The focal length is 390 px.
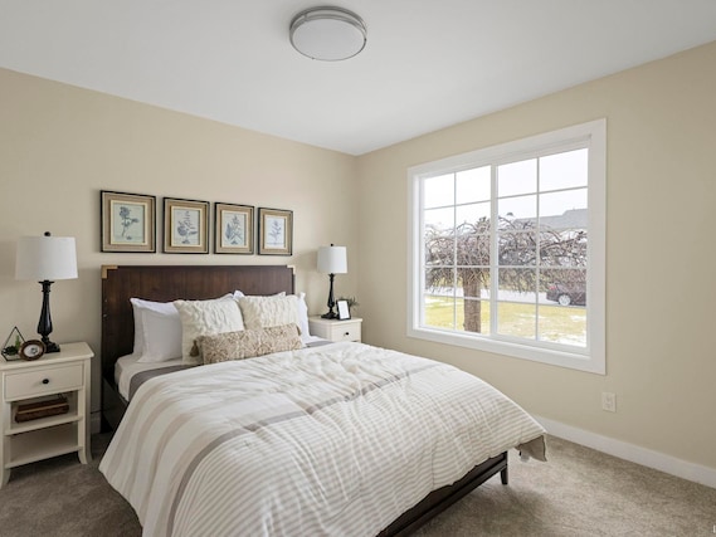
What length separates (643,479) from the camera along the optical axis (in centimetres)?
236

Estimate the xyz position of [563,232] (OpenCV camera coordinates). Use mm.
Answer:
(1533, -275, 2996)

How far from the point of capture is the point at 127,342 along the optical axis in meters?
2.85

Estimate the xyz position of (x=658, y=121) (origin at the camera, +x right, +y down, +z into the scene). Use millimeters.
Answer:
(1852, -910, 2492)

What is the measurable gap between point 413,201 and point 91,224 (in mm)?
2788

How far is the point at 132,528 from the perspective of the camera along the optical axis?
1798 mm

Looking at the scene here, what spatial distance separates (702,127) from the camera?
7.68 feet

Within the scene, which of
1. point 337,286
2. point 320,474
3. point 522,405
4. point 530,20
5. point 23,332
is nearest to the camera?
point 320,474

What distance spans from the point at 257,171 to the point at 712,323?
3.50 meters

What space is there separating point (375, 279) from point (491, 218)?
1.43m

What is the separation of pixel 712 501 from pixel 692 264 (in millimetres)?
1282

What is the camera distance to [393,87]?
2795 millimetres

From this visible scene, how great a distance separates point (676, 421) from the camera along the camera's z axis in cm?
243

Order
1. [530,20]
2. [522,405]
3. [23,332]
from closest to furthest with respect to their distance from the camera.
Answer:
[530,20] < [23,332] < [522,405]

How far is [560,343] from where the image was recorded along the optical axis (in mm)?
3007

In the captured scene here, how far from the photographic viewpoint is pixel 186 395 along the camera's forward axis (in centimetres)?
181

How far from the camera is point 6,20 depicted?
6.41 feet

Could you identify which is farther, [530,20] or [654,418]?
[654,418]

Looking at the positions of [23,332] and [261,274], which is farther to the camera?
[261,274]

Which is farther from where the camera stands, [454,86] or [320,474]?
[454,86]

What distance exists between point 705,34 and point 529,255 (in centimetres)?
161

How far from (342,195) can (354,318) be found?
1.40m

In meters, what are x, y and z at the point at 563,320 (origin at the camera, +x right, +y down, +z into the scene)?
(1.53, 0.39, 3.00)
